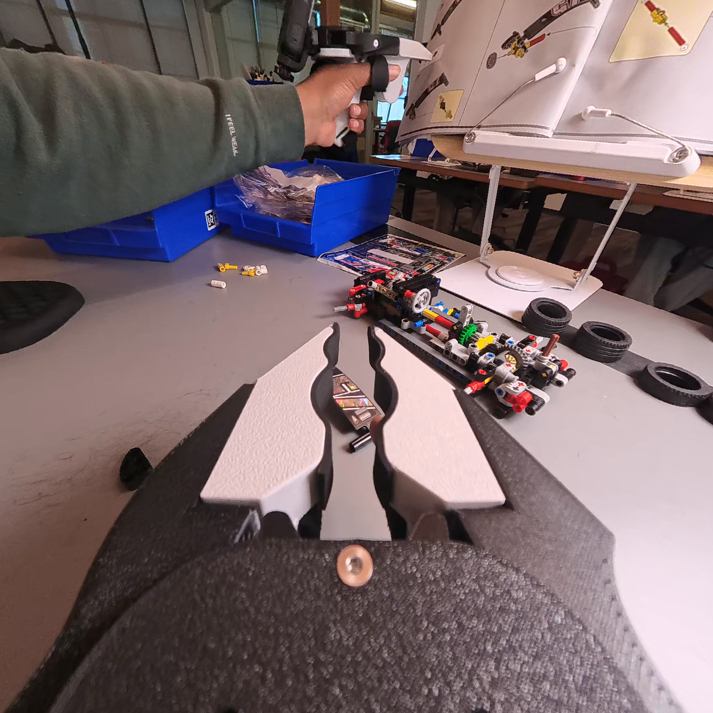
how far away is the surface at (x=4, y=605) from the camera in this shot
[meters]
0.133 m.
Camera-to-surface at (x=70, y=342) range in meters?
0.284 m.
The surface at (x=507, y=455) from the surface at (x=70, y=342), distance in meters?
0.375 m.
